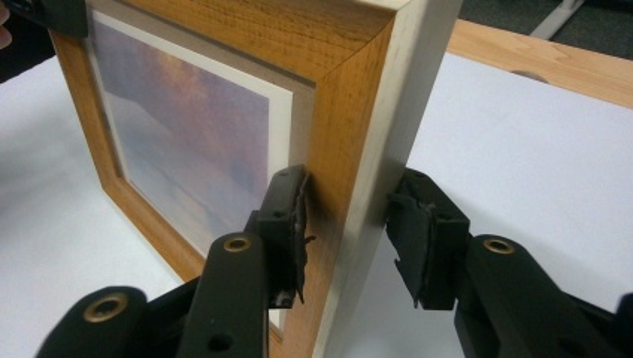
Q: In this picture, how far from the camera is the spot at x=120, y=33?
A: Roughly 18.3 cm
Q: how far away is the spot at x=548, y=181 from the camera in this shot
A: Roughly 23.3 cm
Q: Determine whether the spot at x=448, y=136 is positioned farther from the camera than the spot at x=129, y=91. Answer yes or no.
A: Yes
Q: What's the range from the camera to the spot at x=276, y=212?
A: Roughly 7.8 cm
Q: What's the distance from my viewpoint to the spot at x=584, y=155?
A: Roughly 24.1 cm
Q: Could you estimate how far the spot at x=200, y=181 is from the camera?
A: Roughly 18.3 cm
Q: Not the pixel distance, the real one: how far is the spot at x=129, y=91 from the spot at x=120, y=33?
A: Roughly 3.5 cm
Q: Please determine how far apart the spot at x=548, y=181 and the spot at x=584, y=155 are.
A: Roughly 3.8 cm
